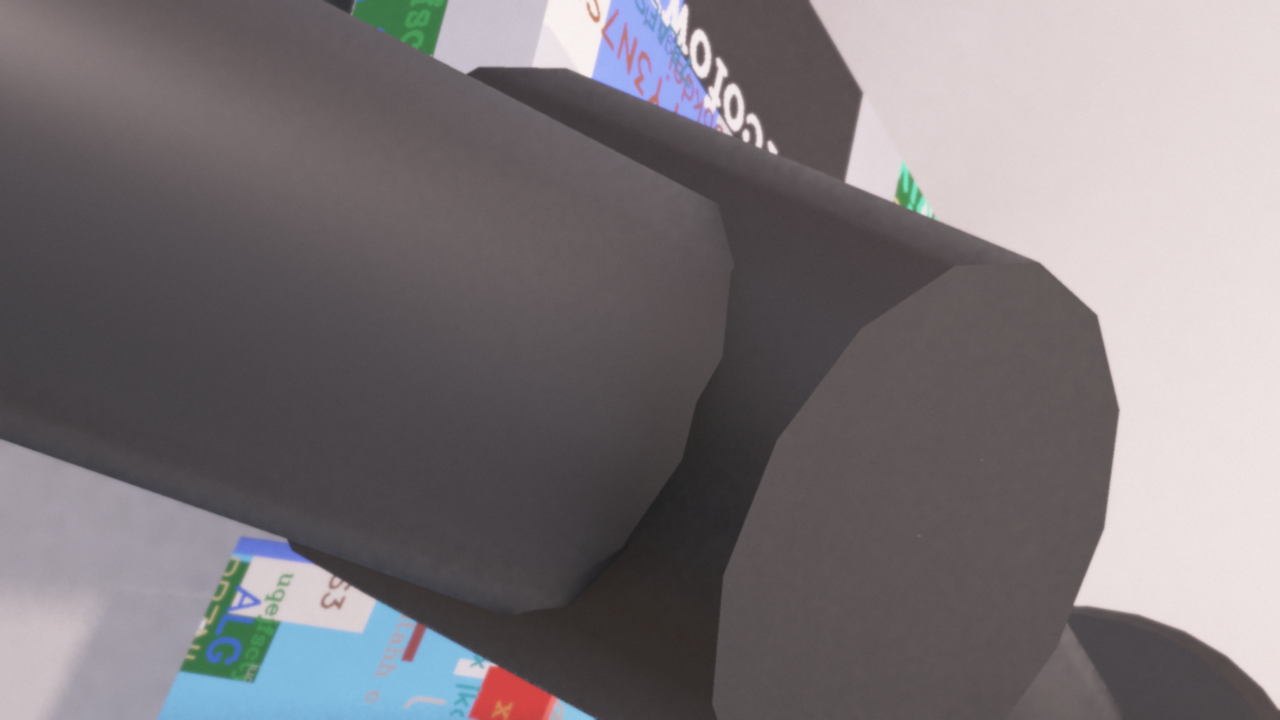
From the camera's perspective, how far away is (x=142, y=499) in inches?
36.38

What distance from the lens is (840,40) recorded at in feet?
3.013

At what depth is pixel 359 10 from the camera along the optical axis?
71.8cm

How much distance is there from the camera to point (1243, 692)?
0.744m

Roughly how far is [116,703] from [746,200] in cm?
33.0

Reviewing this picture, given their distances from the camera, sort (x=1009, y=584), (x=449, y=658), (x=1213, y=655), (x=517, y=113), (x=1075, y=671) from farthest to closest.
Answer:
(x=449, y=658) → (x=1213, y=655) → (x=1075, y=671) → (x=1009, y=584) → (x=517, y=113)

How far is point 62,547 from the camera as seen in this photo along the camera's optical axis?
92.5 cm

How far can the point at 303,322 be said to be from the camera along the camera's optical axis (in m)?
0.515

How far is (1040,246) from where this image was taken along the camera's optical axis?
86.4 centimetres

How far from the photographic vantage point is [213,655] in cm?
85.0

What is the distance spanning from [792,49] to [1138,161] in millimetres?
107

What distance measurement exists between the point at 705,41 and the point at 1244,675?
0.149m

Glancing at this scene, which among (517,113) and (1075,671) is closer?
(517,113)

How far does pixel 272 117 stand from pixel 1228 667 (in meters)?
0.300

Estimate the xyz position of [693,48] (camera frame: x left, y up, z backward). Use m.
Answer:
(-0.010, 0.056, -0.751)

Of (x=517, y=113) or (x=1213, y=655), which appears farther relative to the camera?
(x=1213, y=655)

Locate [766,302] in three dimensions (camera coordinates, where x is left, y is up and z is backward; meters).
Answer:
(-0.018, 0.008, -0.584)

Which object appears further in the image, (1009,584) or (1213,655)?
(1213,655)

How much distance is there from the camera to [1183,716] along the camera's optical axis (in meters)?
0.746

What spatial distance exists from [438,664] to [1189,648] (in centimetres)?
15.6

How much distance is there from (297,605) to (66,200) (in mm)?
377

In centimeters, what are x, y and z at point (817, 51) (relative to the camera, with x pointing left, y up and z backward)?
(-3.4, 5.9, -80.3)

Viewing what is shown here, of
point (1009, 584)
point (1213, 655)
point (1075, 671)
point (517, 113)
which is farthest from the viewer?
point (1213, 655)
